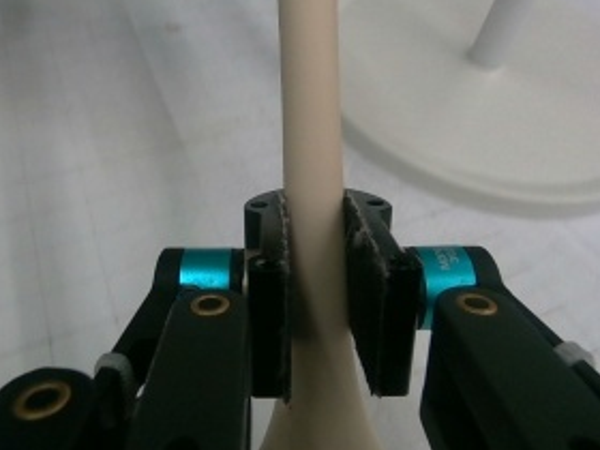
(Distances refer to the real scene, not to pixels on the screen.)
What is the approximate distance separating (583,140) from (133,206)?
224 millimetres

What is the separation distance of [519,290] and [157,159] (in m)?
0.170

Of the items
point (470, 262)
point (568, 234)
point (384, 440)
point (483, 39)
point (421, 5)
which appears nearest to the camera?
point (470, 262)

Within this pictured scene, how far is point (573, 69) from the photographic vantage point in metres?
0.283

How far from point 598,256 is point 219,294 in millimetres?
206

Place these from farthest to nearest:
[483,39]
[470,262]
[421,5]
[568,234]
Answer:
[421,5]
[483,39]
[568,234]
[470,262]

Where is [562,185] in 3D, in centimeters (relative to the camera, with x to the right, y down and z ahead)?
(12.1, -1.9, 22.4)

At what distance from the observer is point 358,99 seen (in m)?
0.243

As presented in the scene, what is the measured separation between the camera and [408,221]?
21.4cm

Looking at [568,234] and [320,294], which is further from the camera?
[568,234]

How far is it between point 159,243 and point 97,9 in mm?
186

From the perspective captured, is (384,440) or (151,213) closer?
(384,440)

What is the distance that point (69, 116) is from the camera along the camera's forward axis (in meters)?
0.227

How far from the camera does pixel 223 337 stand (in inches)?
2.39

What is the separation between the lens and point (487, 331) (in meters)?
0.064

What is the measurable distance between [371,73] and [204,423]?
23.9 cm

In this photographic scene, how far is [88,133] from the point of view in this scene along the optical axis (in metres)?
0.222

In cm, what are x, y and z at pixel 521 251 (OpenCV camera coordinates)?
(9.7, 1.2, 21.2)

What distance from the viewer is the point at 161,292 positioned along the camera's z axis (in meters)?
0.078

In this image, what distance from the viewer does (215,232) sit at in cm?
19.7

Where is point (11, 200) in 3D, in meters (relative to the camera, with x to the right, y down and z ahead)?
(-0.126, -0.011, 0.194)

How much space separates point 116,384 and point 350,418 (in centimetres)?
4.7

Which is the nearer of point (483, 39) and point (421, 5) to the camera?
point (483, 39)
